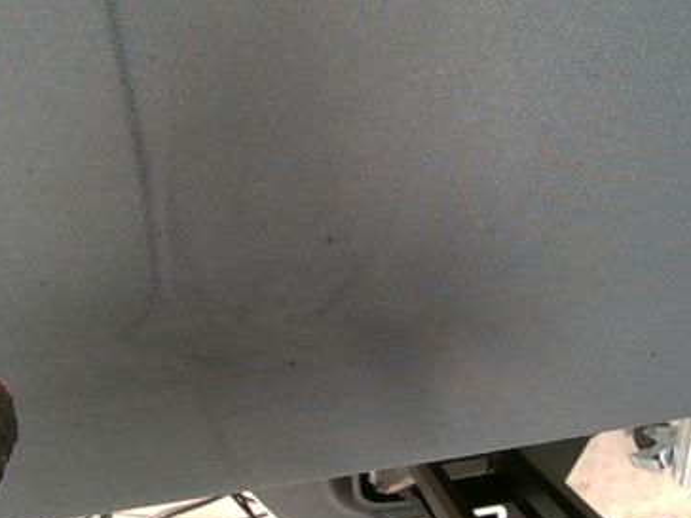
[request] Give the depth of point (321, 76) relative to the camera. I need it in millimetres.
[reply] 175 mm
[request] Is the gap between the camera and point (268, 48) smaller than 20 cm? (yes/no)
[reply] Yes
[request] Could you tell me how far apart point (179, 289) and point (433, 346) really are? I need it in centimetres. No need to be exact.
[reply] 7 cm
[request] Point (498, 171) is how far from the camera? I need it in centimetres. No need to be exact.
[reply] 19 cm
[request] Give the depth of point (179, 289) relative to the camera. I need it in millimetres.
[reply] 190 mm
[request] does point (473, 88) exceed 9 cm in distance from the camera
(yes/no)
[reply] Yes
